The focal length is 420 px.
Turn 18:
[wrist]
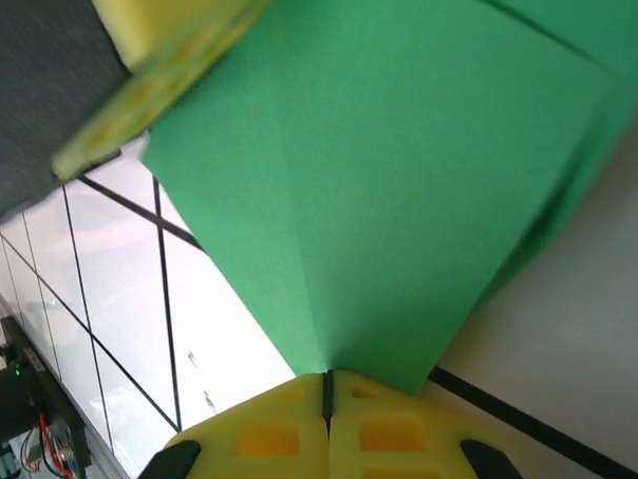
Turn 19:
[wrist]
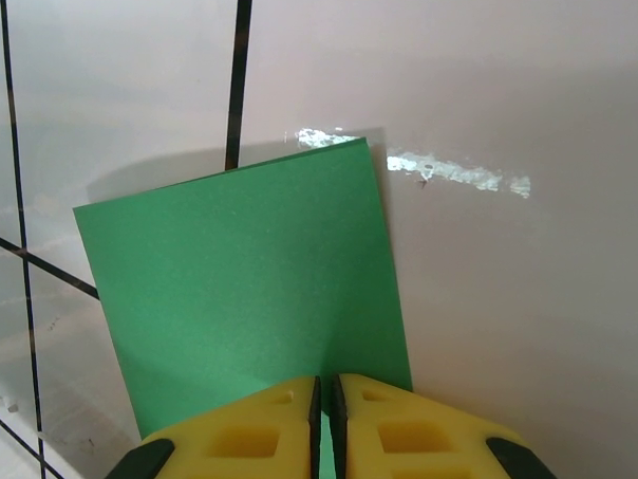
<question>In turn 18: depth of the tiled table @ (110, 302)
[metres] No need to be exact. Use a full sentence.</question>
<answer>Looking through the camera, the tiled table @ (110, 302) is about 0.20 m away.</answer>
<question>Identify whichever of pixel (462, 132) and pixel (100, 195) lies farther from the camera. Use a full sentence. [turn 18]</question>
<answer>Depth comparison of pixel (462, 132) and pixel (100, 195): the farther is pixel (100, 195).</answer>
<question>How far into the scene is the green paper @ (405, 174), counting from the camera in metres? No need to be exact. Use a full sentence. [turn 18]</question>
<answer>The camera sees the green paper @ (405, 174) at a depth of 0.07 m.</answer>
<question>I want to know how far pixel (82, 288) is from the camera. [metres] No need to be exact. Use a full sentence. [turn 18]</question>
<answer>Pixel (82, 288) is at a depth of 0.23 m.</answer>
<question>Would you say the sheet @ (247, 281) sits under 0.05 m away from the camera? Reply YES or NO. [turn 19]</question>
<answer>NO</answer>
